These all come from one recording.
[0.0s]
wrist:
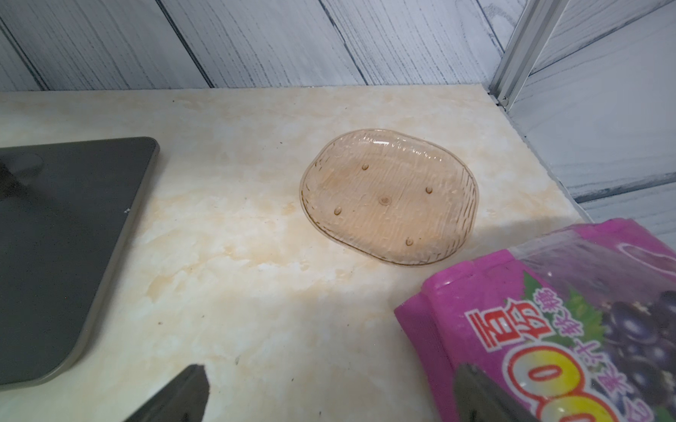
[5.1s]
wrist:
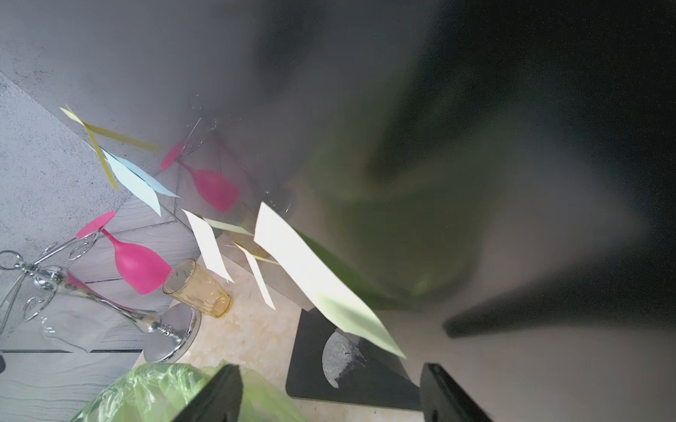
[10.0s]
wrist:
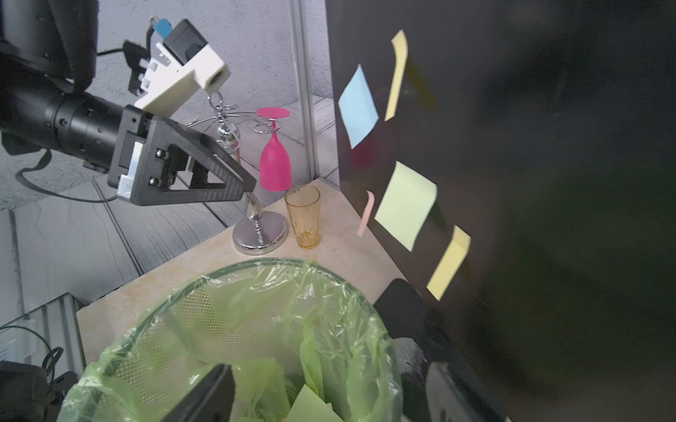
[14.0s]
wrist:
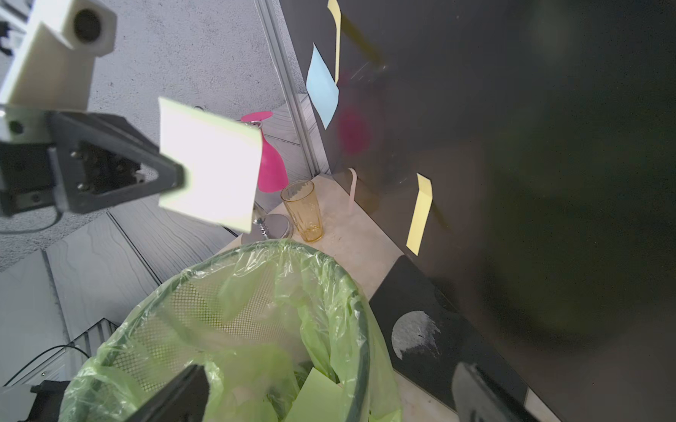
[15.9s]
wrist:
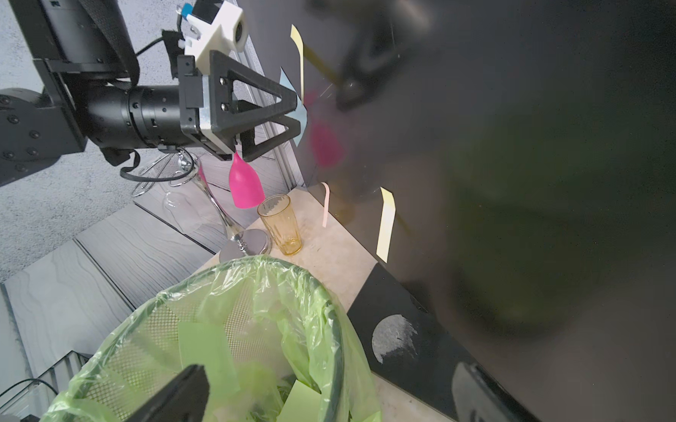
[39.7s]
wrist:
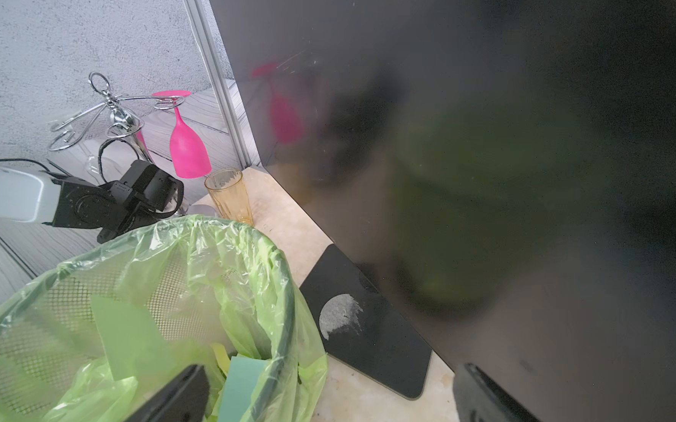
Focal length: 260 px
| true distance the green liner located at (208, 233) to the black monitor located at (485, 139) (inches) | 10 |
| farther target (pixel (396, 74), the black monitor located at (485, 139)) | pixel (396, 74) |
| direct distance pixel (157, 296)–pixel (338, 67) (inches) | 11 |
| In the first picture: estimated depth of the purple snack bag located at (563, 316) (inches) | 5 |
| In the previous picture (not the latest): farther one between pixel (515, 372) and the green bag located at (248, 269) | green bag located at (248, 269) |
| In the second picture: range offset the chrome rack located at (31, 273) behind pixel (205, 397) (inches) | 13 |
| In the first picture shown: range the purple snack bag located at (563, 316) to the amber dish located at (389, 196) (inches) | 6 |
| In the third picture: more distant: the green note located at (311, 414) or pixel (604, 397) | green note located at (311, 414) |
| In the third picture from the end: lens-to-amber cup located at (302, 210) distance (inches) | 23 |
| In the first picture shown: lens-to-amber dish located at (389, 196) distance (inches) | 9 |
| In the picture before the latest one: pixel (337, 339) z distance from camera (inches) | 8 |
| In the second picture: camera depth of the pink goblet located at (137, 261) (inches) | 21 |
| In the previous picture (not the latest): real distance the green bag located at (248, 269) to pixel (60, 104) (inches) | 8 |
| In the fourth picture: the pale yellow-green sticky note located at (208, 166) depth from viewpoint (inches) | 7 |
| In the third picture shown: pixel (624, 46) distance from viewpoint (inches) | 5 |
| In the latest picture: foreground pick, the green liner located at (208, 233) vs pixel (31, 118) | green liner located at (208, 233) |
